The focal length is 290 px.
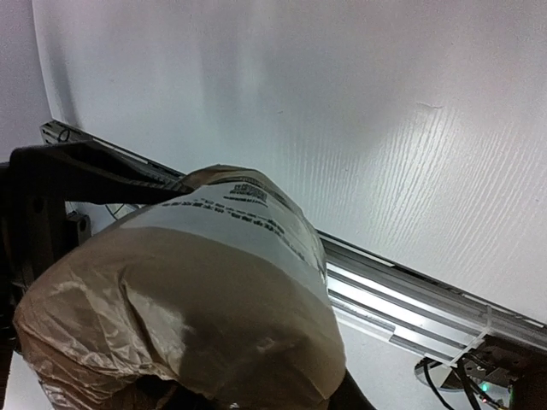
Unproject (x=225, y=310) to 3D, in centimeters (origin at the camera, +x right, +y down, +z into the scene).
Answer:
(-1.0, 2.5, 6.7)

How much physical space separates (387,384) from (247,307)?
0.419m

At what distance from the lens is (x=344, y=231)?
27.3 centimetres

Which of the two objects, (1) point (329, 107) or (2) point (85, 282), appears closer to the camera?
(2) point (85, 282)

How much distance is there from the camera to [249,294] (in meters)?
0.071

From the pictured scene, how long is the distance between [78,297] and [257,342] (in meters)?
0.053

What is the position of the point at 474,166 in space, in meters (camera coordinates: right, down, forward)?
(0.149, -0.028, 0.175)

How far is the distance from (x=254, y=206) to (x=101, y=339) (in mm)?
69

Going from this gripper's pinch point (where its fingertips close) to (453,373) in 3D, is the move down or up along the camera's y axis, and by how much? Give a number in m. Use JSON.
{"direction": "down", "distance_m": 0.157}

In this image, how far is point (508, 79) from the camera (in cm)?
13.2

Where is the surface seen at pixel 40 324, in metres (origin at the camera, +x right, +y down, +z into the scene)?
(-0.073, 0.038, 0.070)

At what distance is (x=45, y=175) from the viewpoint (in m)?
0.102

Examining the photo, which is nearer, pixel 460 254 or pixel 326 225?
pixel 460 254

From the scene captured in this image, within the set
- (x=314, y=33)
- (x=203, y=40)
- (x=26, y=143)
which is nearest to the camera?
(x=314, y=33)

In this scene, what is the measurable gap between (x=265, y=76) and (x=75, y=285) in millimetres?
213

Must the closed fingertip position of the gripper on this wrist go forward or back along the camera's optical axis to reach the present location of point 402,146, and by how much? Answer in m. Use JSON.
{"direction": "forward", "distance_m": 0.107}

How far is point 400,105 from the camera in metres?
0.186

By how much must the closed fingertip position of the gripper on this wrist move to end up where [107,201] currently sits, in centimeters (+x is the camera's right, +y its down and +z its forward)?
(-6.9, -5.4, 2.2)

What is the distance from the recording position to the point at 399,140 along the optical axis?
0.654ft

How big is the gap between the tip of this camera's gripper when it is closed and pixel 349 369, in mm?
369

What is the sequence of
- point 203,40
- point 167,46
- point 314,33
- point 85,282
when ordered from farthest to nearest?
point 167,46 > point 203,40 > point 314,33 > point 85,282

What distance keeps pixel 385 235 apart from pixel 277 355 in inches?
8.41

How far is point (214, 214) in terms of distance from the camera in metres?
0.093

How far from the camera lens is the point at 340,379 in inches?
2.57

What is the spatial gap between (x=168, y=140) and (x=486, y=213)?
34.4 cm

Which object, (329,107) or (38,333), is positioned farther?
(329,107)

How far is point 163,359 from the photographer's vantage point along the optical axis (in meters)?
0.067
